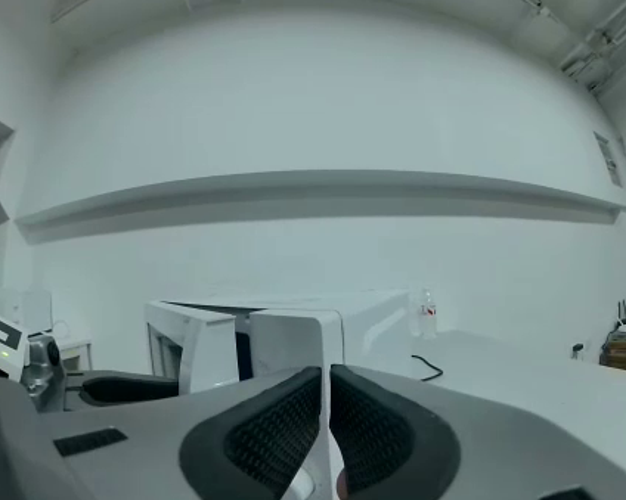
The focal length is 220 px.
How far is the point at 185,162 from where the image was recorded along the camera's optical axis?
88.1 centimetres

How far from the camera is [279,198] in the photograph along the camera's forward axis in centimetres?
101.8

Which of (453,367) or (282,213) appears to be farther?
(282,213)

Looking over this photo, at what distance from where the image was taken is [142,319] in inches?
36.38

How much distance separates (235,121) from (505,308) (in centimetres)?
165.4

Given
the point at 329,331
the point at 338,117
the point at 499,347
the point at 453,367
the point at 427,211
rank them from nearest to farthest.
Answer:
the point at 329,331 < the point at 453,367 < the point at 499,347 < the point at 338,117 < the point at 427,211

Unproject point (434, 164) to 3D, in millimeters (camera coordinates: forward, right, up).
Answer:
(889, 543, 391)

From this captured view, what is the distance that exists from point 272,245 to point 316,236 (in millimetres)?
200

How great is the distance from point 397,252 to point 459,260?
341mm

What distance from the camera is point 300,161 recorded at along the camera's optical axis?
34.68 inches

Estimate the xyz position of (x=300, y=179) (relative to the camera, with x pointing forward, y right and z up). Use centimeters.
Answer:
(94.9, -5.6, 30.8)

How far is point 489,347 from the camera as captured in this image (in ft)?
2.134

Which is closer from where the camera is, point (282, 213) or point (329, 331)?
point (329, 331)

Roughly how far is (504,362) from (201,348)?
818 millimetres

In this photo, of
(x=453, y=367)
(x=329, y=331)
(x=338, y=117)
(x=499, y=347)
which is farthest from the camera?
(x=338, y=117)

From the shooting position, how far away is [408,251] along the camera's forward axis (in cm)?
98.3

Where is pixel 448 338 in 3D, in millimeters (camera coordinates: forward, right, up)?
(831, 584, -386)

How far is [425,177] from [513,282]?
0.781m

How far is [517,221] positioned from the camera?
101.5 centimetres

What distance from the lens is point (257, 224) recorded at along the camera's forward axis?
3.273 ft

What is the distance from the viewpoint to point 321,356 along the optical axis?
0.479 ft

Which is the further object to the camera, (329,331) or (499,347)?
(499,347)

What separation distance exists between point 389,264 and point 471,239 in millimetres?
490
